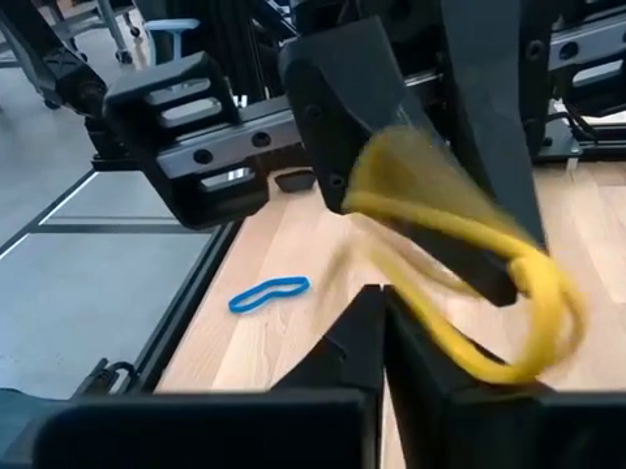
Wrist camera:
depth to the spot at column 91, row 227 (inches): 86
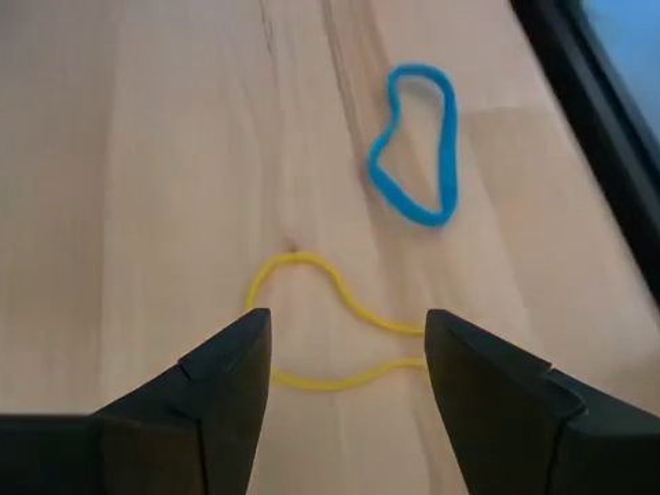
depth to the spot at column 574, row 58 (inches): 8
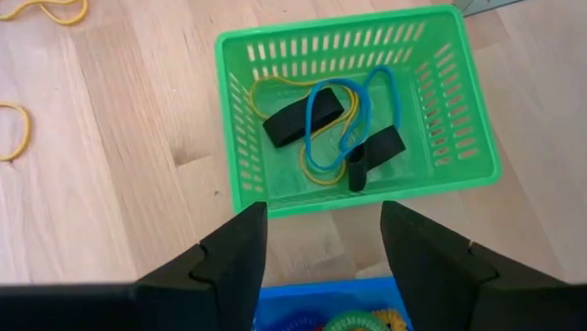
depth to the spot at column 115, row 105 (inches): 10
